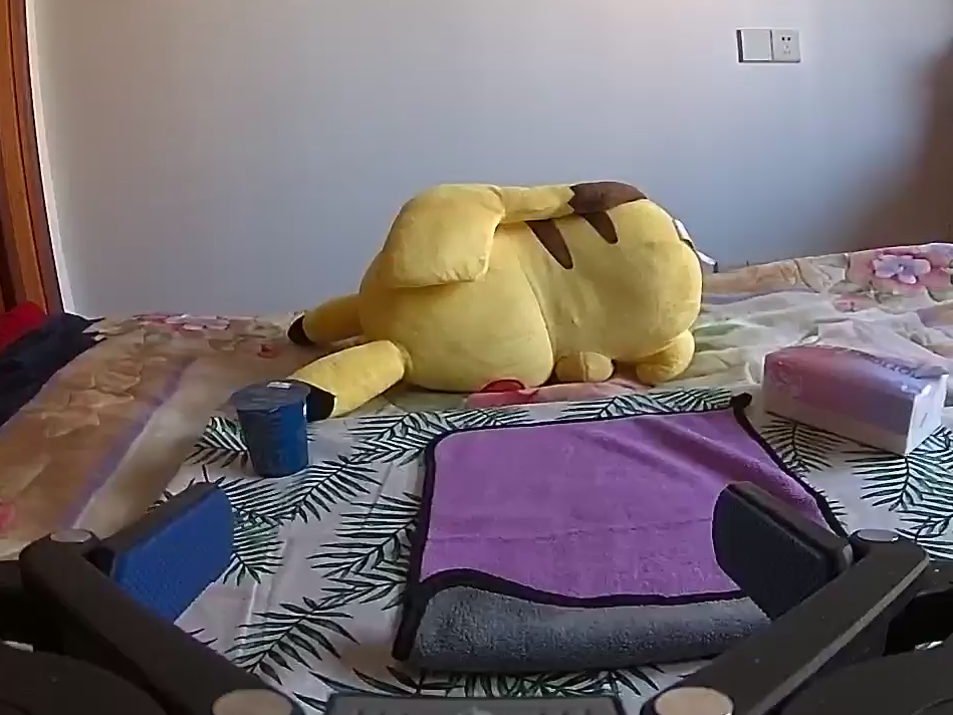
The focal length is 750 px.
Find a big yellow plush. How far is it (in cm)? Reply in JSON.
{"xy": [532, 304], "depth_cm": 80.7}
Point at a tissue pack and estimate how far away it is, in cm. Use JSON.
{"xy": [854, 400], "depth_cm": 57.5}
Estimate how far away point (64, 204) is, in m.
1.820
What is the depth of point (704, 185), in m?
1.812
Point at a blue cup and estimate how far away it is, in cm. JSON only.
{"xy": [273, 427], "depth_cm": 59.0}
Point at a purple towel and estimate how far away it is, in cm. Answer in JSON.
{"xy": [592, 505], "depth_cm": 52.0}
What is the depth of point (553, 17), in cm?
170.5
